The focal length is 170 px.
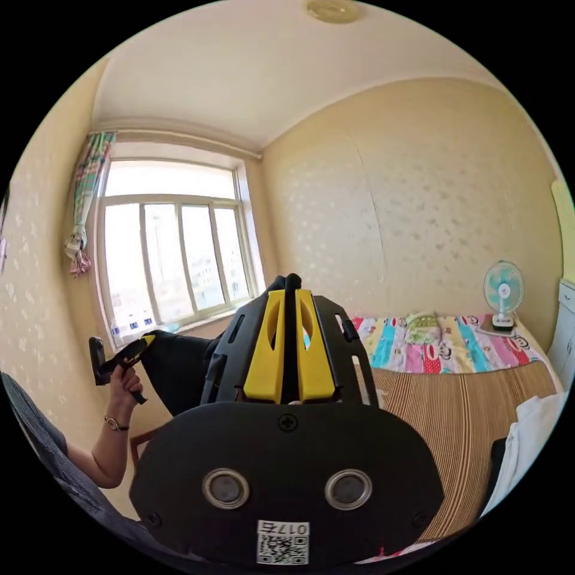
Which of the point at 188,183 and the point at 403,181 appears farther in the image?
the point at 188,183

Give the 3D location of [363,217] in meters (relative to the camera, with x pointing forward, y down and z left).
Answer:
(1.487, -0.768, -0.759)

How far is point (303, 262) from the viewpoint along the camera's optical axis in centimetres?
207.3

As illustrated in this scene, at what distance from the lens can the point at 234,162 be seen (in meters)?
1.940

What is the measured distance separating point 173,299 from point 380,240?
2.171 meters

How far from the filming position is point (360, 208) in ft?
4.856

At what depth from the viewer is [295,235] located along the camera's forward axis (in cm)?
206.8

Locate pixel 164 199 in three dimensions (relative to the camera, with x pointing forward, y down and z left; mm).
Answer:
(1429, -1070, 1414)

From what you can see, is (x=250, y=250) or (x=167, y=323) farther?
(x=250, y=250)

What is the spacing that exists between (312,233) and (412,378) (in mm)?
1732

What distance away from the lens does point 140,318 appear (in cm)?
123.9

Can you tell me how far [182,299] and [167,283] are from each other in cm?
23.6

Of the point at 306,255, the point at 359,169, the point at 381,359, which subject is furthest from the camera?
the point at 306,255

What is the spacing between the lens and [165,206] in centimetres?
145.9

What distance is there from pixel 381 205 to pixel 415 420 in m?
1.678

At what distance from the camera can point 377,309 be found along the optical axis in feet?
5.227

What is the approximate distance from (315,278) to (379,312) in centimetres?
84.0

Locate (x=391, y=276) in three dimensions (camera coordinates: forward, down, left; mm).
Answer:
(1444, -168, -999)

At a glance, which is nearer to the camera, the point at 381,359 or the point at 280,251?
the point at 381,359

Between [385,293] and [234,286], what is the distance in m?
1.768

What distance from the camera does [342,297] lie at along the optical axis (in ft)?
5.995

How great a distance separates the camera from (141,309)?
4.110 feet

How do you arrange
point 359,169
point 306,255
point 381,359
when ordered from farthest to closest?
point 306,255 → point 359,169 → point 381,359
